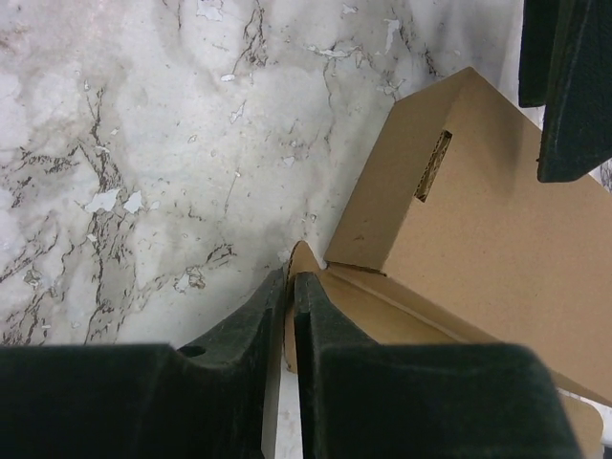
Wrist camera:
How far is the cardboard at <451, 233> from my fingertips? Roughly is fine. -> 7 centimetres.
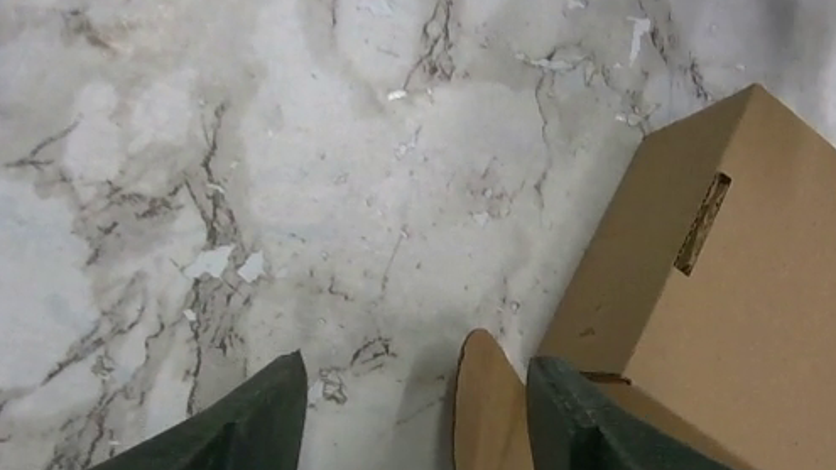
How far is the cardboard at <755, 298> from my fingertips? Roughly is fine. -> 9 centimetres.
